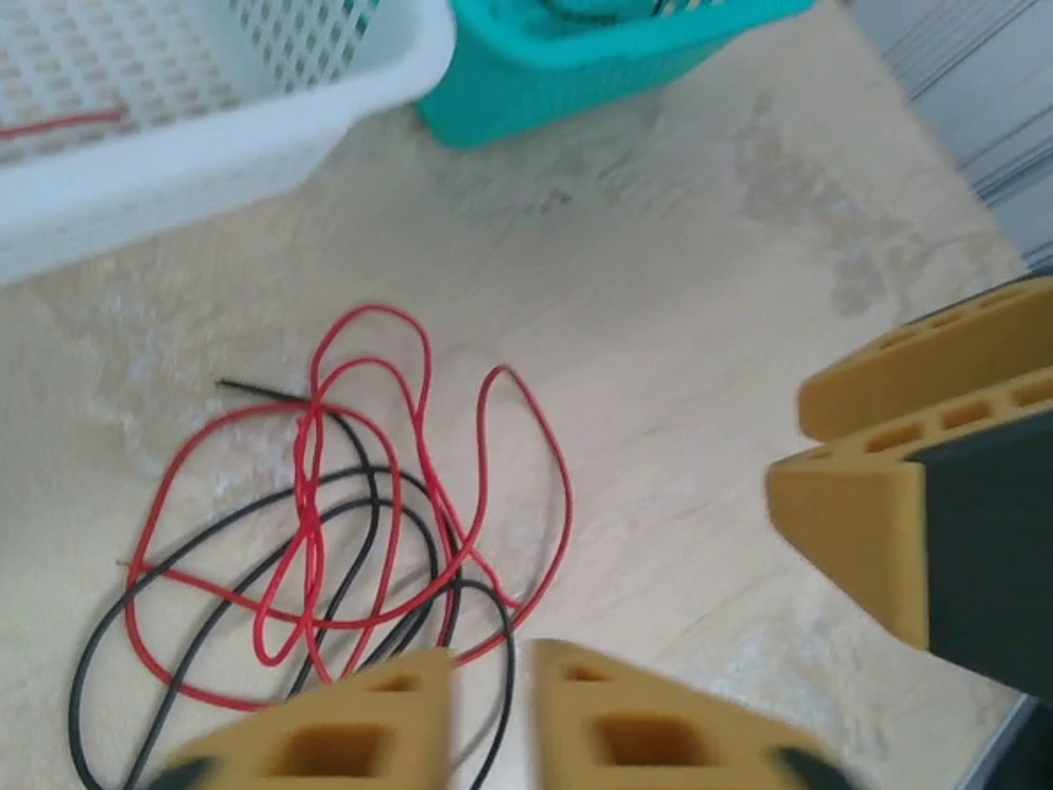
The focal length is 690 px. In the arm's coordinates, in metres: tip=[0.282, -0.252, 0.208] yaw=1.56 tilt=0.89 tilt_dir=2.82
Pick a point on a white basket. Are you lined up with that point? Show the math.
White basket: pixel (237, 92)
Going straight down, the gripper lands at: (302, 684)
Gap right in the image ≈ -0.059 m
Gap up in the image ≈ 0.259 m
Image right, in the arm's axes = (cos(yaw), sin(yaw)) = (cos(1.56), sin(1.56)) = (0.011, 1.000)
Image up, in the arm's axes = (-sin(yaw), cos(yaw)) = (-1.000, 0.011)
Move = gap right × image right + gap up × image up = -0.059 × (0.011, 1.000) + 0.259 × (-1.000, 0.011) = (-0.260, -0.056) m
Goal = tip + move = (0.282, -0.252) + (-0.260, -0.056) = (0.022, -0.308) m
Length of the move = √((-0.260)² + (-0.056)²) = 0.266 m
Lined up (within 0.02 m)? 0.266 ≥ 0.02, so no
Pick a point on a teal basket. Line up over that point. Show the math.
Teal basket: pixel (536, 62)
Going straight down, the gripper lands at: (302, 684)
Gap right in the image ≈ 0.050 m
Gap up in the image ≈ 0.219 m
Image right, in the arm's axes = (cos(yaw), sin(yaw)) = (cos(1.56), sin(1.56)) = (0.011, 1.000)
Image up, in the arm's axes = (-sin(yaw), cos(yaw)) = (-1.000, 0.011)
Move = gap right × image right + gap up × image up = 0.050 × (0.011, 1.000) + 0.219 × (-1.000, 0.011) = (-0.218, 0.052) m
Goal = tip + move = (0.282, -0.252) + (-0.218, 0.052) = (0.064, -0.200) m
Length of the move = √((-0.218)² + 0.052²) = 0.224 m
Lined up to begin with (within 0.02 m)? 0.224 ≥ 0.02, so no
